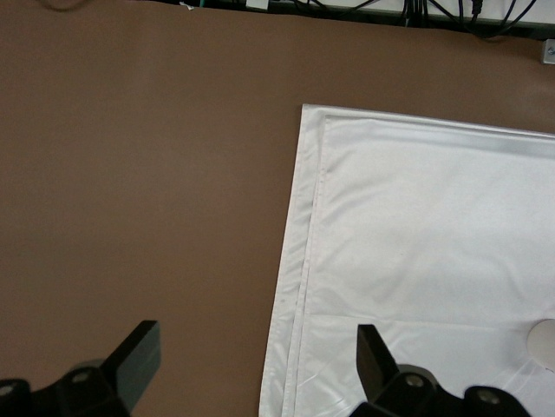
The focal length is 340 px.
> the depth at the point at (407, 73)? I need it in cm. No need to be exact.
59 cm, roughly.
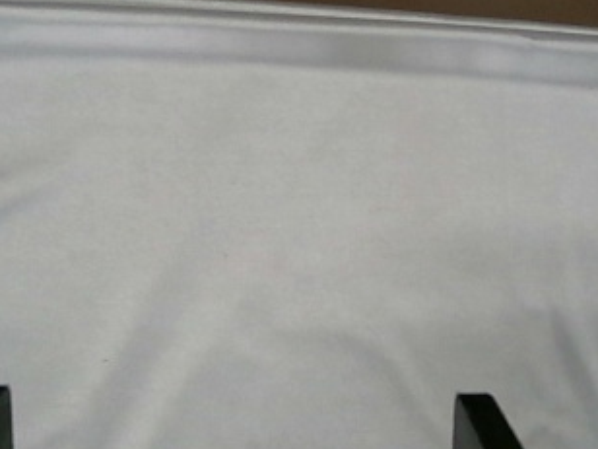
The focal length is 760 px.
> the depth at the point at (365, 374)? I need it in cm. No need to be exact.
52 cm, roughly.
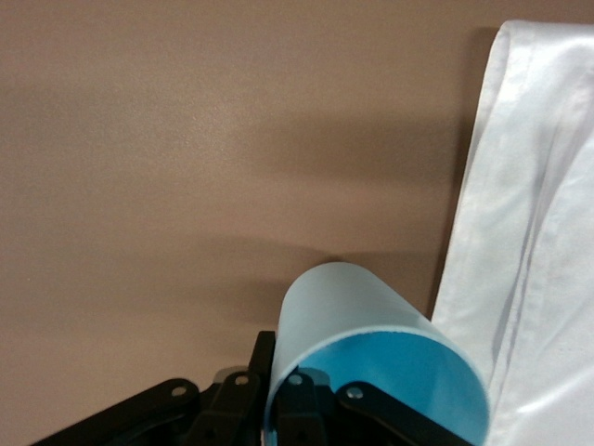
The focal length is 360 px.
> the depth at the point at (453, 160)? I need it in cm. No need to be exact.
19 cm, roughly.
